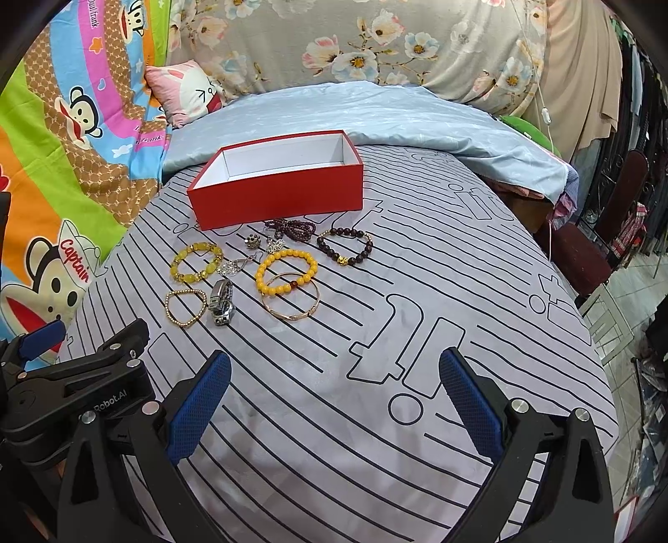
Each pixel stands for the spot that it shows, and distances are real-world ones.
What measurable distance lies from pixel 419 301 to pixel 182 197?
17.39 inches

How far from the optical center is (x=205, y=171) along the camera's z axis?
1.107ft

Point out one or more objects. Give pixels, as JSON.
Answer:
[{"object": "tiled floor", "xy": [626, 301]}]

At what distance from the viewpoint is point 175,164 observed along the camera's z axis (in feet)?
1.61

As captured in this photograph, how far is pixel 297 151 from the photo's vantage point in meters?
0.43

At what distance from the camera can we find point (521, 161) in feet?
1.63

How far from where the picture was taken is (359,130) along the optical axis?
50.5 cm

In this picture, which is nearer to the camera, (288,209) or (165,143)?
(288,209)

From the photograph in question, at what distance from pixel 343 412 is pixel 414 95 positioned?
127.4 cm

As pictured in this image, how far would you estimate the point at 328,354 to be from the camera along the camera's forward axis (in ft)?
0.67

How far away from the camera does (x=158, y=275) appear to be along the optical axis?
0.27m

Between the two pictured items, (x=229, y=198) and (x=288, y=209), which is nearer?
(x=229, y=198)

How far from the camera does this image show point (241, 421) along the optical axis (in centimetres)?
16.4

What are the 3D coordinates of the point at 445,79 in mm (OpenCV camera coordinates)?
(539, -991, 896)

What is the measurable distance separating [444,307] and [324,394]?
0.14 meters

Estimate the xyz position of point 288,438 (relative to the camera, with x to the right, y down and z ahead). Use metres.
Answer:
(-0.033, 0.111, 0.157)

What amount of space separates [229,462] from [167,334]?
0.468ft
